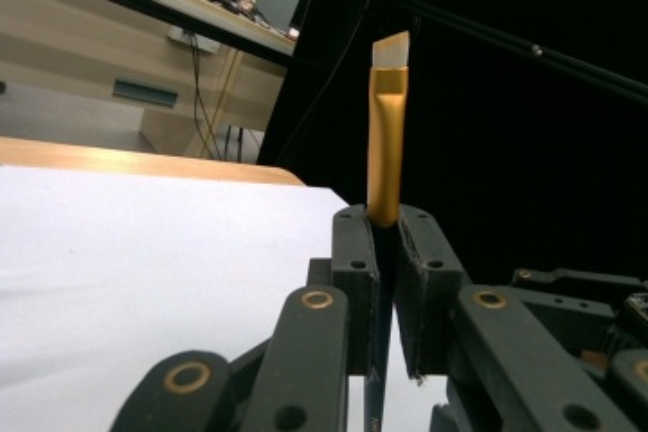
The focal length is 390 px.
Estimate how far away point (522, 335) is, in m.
0.062
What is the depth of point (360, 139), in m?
1.452
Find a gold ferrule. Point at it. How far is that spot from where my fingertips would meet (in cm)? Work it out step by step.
Where the fingertips would meet: pixel (373, 242), depth ≈ 11.4 cm
Gold ferrule: pixel (389, 80), depth ≈ 9.0 cm
Forward = object depth - fingertip depth = 9.0 - 11.4 = -2.4 cm
Right of the fingertips ≈ 0.2 cm
Down from the fingertips ≈ -3.9 cm
Distance = √(forward² + right² + down²) = √((-2.4)² + 0.2² + (-3.9)²) = 4.6 cm
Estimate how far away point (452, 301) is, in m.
0.079
